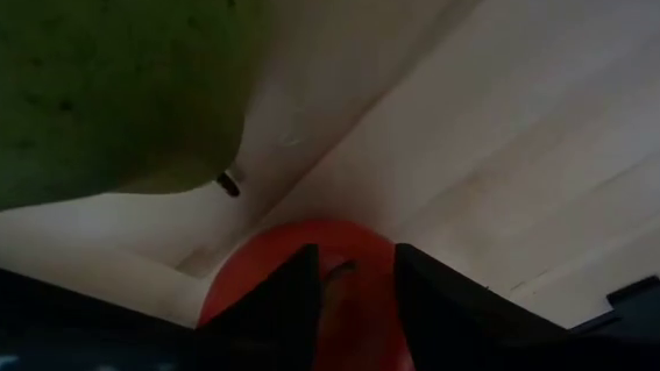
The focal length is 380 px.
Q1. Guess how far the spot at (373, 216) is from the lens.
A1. About 15.5 centimetres.

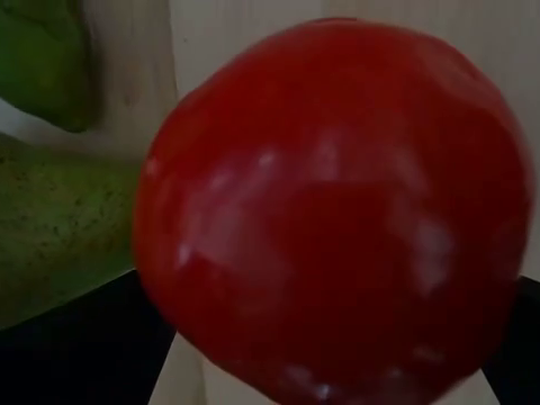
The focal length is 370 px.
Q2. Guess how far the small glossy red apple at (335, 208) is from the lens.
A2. About 5.9 centimetres.

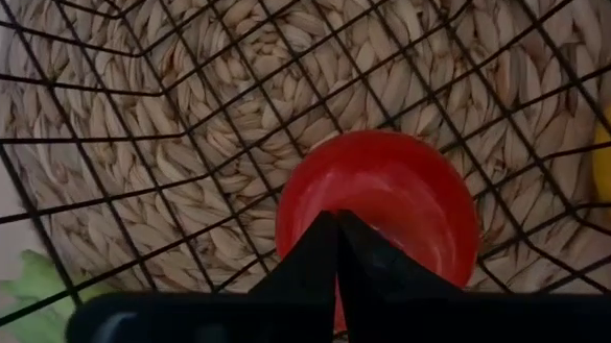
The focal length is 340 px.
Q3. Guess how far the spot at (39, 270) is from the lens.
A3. About 17.5 centimetres.

